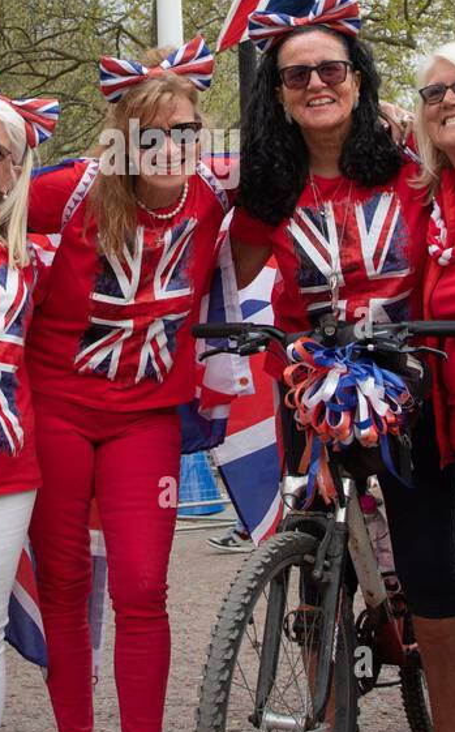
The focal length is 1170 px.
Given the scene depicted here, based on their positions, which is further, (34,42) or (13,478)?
(34,42)

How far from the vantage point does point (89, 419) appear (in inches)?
127

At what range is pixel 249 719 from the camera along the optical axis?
9.27 feet

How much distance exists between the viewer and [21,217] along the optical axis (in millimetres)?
3124

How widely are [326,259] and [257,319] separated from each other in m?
1.24

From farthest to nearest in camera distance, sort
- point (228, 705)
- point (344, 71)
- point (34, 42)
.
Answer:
point (34, 42) > point (344, 71) > point (228, 705)

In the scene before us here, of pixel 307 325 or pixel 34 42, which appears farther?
pixel 34 42

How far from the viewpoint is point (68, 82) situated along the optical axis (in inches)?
792

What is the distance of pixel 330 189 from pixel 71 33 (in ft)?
54.4

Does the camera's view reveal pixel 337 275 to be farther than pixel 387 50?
No

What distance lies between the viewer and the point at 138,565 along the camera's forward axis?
3160 mm

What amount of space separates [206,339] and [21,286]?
0.58 metres

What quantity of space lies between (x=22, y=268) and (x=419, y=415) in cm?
112

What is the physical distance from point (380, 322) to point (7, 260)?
1.00 metres

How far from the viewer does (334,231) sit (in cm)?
312

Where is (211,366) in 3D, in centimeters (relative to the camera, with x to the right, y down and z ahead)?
(-5, 0, 345)

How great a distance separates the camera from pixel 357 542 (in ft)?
10.1

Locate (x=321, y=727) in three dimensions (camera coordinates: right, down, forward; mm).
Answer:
(225, 870, 3002)

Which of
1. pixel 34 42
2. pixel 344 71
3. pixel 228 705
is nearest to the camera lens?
pixel 228 705

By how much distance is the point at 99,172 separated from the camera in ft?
10.6

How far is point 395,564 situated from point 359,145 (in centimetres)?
111

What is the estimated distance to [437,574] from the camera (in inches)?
123

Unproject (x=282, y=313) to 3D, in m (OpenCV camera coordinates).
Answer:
(0.15, -0.15, 3.33)
